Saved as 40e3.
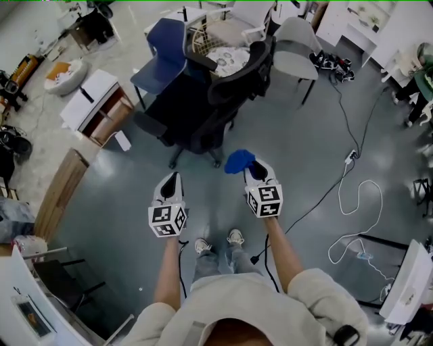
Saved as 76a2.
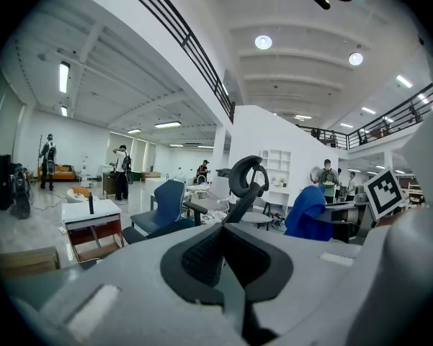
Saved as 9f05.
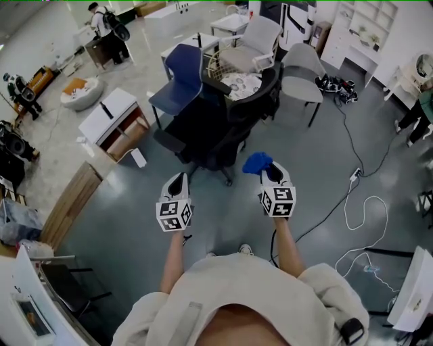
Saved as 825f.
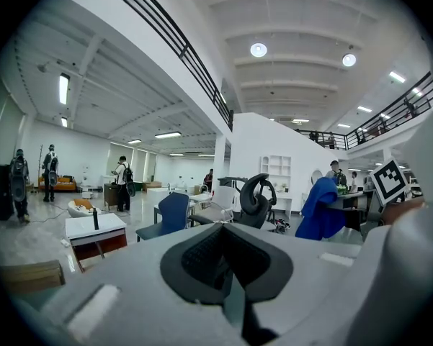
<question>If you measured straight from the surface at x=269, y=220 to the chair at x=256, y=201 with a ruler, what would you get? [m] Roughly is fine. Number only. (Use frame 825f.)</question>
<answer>1.4</answer>
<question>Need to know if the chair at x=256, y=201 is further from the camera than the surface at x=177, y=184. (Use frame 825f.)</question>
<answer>No</answer>
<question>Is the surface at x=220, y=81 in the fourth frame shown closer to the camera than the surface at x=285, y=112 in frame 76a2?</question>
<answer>Yes</answer>
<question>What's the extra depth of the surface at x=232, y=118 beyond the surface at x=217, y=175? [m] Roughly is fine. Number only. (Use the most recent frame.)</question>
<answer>1.0</answer>
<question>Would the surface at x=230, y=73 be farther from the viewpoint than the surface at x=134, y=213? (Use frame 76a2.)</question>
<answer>Yes</answer>
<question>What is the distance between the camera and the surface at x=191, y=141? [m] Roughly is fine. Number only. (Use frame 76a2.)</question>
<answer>5.1</answer>
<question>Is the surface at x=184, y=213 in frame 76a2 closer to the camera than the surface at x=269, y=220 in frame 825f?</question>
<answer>No</answer>
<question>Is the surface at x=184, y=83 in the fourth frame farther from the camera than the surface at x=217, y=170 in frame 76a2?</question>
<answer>No</answer>
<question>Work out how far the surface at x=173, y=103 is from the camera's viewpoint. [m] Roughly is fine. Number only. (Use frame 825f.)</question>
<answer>2.1</answer>
